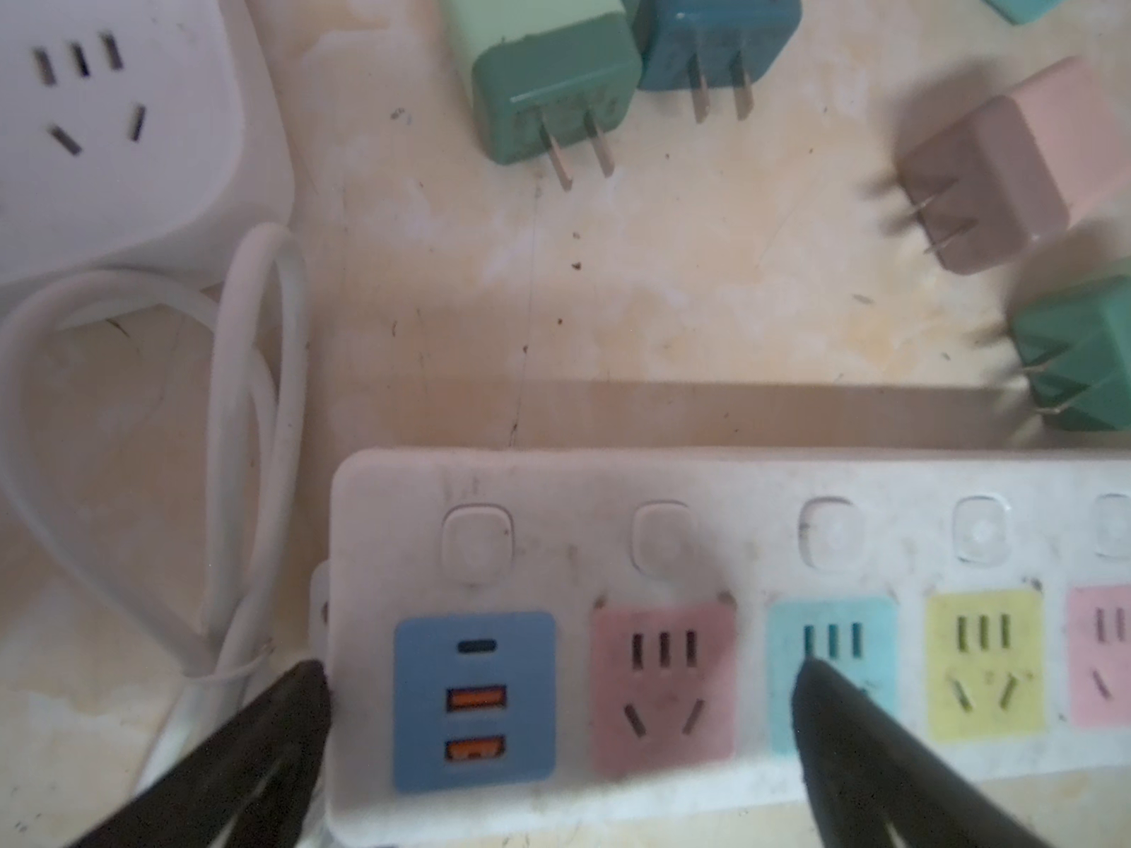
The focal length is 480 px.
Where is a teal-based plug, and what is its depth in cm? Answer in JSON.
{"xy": [546, 60], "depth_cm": 11.3}
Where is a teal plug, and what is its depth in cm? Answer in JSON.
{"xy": [1122, 345], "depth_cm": 13.5}
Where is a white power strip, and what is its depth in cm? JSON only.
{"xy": [80, 136], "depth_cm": 9.5}
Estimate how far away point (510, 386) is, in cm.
13.5
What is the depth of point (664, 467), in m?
0.110
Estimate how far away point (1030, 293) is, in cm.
16.0
